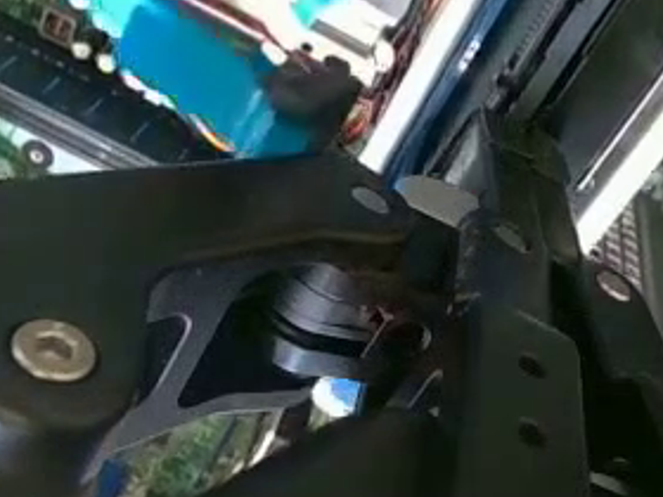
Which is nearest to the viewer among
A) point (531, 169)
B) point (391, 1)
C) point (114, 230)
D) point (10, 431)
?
point (10, 431)

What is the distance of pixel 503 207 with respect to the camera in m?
0.132

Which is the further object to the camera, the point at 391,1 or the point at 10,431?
the point at 391,1

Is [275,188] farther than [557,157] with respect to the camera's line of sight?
No

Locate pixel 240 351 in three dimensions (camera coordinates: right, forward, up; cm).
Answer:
(-1.1, 11.4, -1.2)

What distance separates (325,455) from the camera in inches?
3.25

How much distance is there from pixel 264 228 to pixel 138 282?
0.019 m

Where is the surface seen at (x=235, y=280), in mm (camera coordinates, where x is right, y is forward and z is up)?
(-10, 102, -3)

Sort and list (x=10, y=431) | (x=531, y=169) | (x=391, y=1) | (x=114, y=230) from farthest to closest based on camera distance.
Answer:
(x=391, y=1)
(x=531, y=169)
(x=114, y=230)
(x=10, y=431)

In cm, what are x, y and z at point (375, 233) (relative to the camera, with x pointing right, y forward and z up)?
(0.5, 11.2, 0.2)

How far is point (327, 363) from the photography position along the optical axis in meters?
0.114

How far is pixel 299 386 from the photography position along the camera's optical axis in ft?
0.376

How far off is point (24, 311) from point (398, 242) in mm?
48

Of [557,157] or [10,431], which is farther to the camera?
[557,157]

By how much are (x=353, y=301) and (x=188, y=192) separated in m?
0.024

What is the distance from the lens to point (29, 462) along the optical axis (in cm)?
7.3

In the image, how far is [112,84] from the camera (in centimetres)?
31.9

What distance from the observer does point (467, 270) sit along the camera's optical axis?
0.113 meters

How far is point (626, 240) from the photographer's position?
28.4cm

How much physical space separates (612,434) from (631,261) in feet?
0.584

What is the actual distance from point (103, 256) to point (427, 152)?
93 mm

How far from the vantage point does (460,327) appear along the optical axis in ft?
0.323
